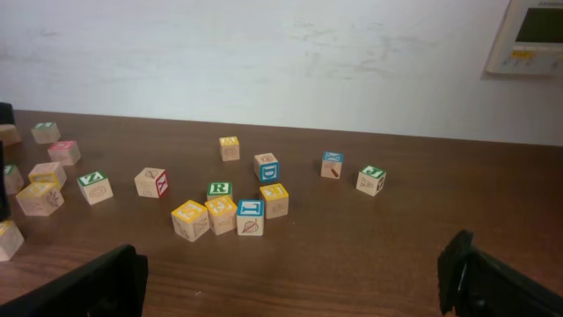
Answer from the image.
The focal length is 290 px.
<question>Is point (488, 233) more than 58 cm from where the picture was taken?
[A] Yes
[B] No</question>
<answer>B</answer>
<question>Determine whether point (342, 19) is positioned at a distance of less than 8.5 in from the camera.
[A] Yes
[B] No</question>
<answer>B</answer>
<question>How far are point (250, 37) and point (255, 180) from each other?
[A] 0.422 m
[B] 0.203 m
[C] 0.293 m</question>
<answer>C</answer>
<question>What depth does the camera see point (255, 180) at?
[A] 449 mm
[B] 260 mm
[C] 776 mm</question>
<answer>A</answer>
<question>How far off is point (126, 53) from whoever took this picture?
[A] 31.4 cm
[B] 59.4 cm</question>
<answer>B</answer>
